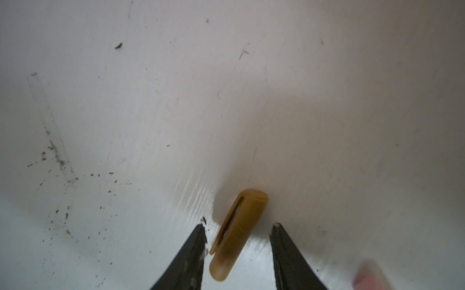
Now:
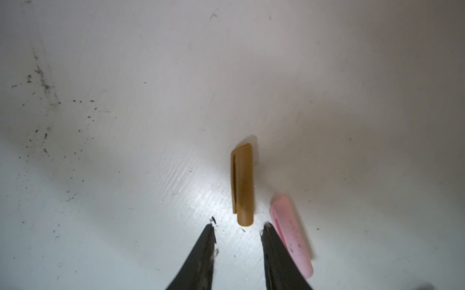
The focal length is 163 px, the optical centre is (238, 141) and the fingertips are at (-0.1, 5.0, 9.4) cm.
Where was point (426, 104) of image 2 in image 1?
out of view
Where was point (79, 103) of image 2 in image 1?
[98, 177]
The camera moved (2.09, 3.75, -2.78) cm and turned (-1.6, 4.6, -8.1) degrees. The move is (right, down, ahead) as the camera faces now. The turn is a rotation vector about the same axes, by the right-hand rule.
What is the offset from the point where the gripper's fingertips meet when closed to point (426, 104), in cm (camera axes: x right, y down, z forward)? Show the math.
In image 1: out of view, so can't triangulate
Depth by eye ~ 10.9 cm
Right of the camera ~ 12.6 cm
Down from the camera ~ -2.3 cm
Offset = (right, down, depth) - fingertips = (12.6, -2.3, 10.9) - (-0.1, 5.0, 9.4) = (12.7, -7.3, 1.5) cm
Would closing now pinch that exact spot? no
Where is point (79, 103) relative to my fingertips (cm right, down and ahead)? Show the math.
In image 1: (98, 177)
Lens distortion: small, but non-square pixels can throw off triangulation
Depth by eye ~ 14.3 cm
Right of the camera ~ -14.0 cm
Down from the camera ~ -3.1 cm
Offset = (right, down, depth) - fingertips = (-14.0, -3.1, 14.3) - (-0.1, 5.0, 9.4) = (-13.9, -8.1, 4.9) cm
Would closing now pinch that exact spot? no
